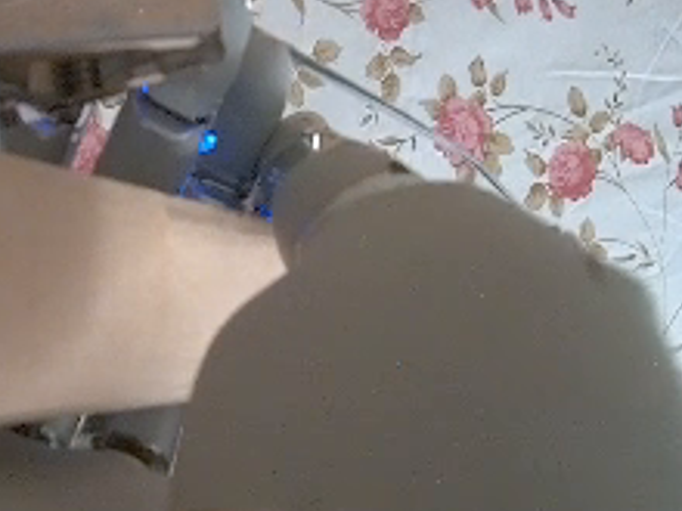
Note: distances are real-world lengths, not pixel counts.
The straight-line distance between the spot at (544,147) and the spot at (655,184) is 0.115 m.
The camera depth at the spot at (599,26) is 0.725 m.
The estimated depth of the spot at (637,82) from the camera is 0.736 m.
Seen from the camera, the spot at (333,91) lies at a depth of 0.614 m.
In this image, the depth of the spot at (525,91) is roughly 0.688 m.
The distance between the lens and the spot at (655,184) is 0.737 m.
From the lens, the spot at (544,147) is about 0.693 m away.
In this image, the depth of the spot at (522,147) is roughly 0.684 m.
